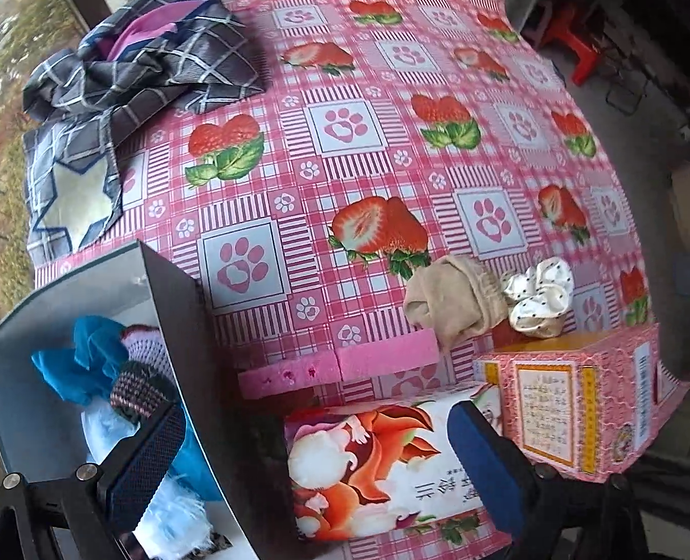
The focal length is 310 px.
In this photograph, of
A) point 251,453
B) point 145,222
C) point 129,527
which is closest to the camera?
point 129,527

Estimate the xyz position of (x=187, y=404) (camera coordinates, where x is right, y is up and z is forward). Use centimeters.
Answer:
(-7.9, -6.2, 13.4)

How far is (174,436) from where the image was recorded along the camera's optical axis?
88mm

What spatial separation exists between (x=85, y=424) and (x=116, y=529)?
0.183m

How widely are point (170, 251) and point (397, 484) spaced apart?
26.0 cm

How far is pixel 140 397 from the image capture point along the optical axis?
0.156 m

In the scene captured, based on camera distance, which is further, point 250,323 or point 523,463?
point 250,323

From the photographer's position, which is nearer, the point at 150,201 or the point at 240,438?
the point at 240,438

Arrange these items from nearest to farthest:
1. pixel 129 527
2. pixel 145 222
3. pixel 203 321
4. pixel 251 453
1. pixel 129 527
2. pixel 251 453
3. pixel 203 321
4. pixel 145 222

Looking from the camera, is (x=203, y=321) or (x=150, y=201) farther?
(x=150, y=201)

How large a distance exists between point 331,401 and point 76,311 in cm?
22.6

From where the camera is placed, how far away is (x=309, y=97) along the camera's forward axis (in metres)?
0.301

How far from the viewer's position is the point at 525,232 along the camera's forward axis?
0.291 m

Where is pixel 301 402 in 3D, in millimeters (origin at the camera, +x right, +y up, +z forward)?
(-34, -97, 232)

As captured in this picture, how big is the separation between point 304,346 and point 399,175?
18.1cm

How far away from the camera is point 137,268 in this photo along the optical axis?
0.590 feet

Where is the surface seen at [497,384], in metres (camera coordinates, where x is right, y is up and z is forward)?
(0.119, -0.076, 0.212)

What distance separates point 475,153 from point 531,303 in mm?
182

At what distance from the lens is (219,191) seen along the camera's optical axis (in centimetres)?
26.6

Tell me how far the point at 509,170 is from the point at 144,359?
15.45 inches

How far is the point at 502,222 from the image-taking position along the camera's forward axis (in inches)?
11.44

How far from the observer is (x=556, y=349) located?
0.525 feet

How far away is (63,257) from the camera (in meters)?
0.231
